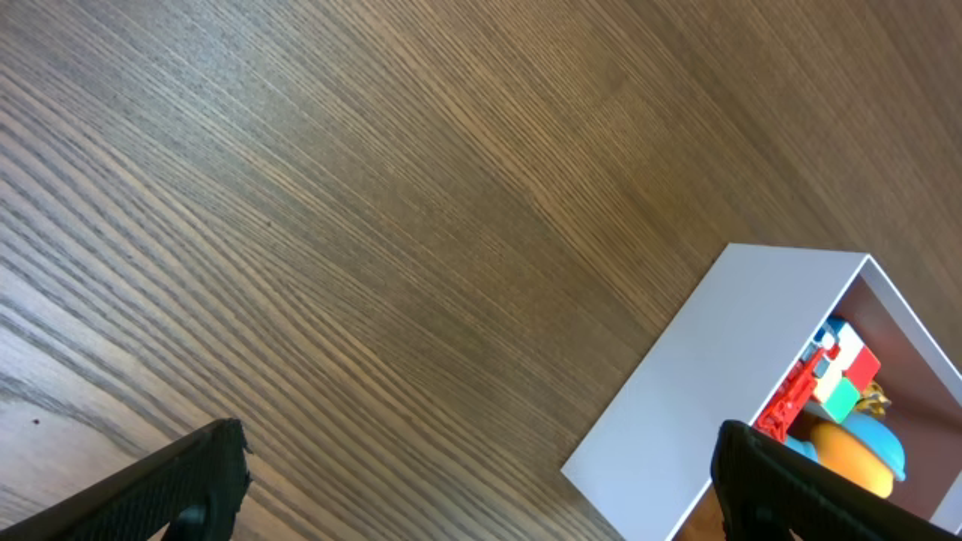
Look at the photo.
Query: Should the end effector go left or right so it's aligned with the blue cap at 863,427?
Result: right
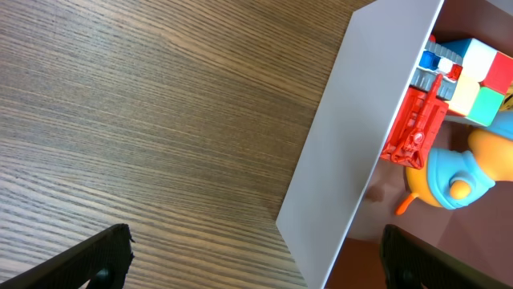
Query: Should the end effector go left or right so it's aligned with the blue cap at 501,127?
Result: right
